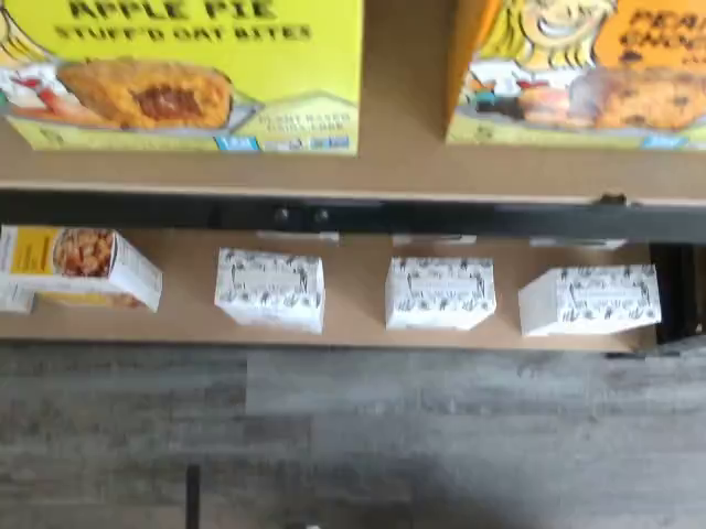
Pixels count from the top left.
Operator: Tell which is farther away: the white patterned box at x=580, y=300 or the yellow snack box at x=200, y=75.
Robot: the white patterned box
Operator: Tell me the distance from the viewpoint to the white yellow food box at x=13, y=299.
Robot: approx. 35.7 inches
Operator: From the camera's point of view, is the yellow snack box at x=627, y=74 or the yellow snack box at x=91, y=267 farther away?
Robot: the yellow snack box at x=91, y=267
